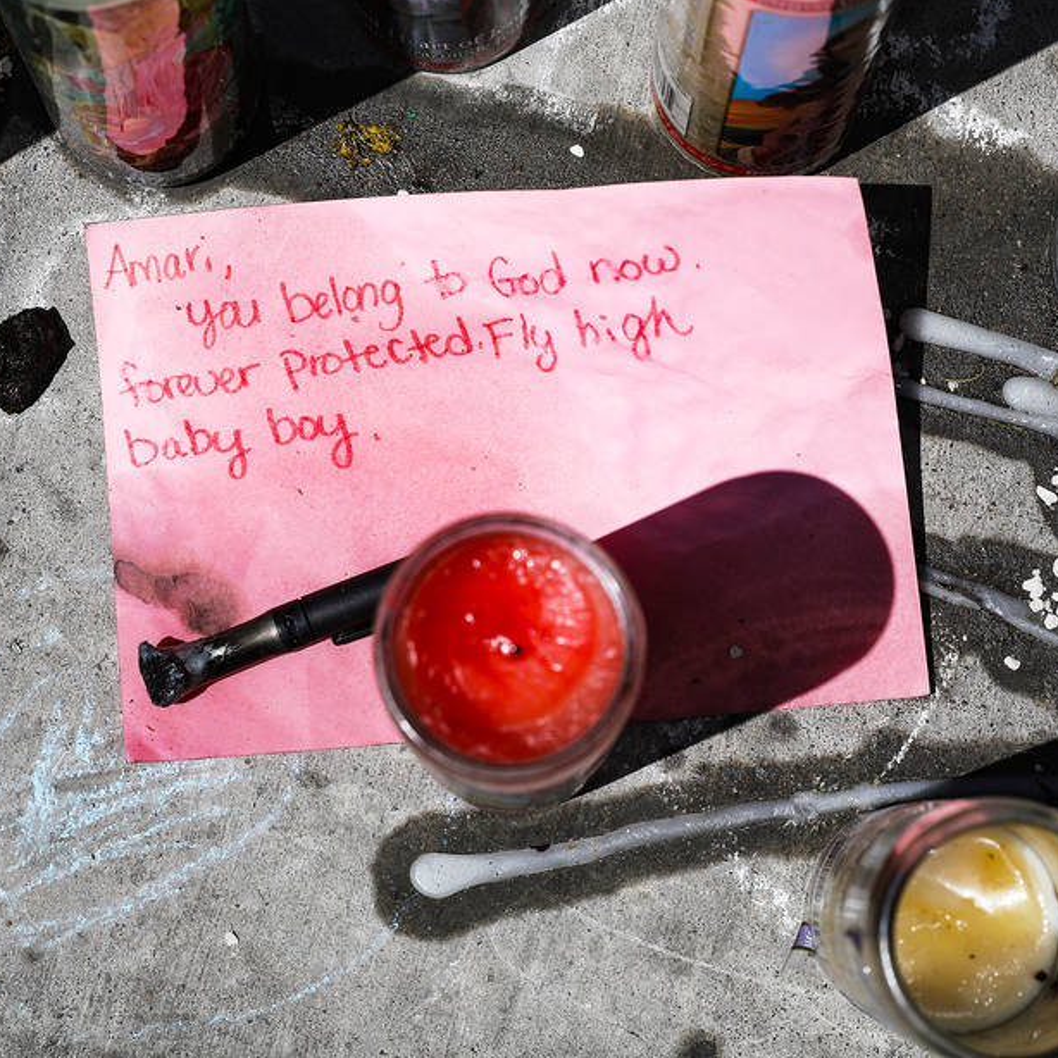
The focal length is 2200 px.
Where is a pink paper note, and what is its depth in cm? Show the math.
Pixel: (507, 407)
Edges: (111, 433), (891, 433)
Apparent size = 891 - 111 = 780 px
Physical size ≈ 20.7 cm
Depth = focal length × physical size / apparent size = 2200 × 20.7 / 780 = 58.4 cm
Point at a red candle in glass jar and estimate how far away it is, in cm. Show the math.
Pixel: (509, 657)
Edges: (495, 516), (524, 807)
Apparent size = √((524 - 495)² + (807 - 516)²) = 292 px
Physical size ≈ 6.9 cm
Depth = focal length × physical size / apparent size = 2200 × 6.9 / 292 = 52.0 cm
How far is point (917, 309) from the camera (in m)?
0.585
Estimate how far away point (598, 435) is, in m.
0.580
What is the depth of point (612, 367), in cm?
58.4
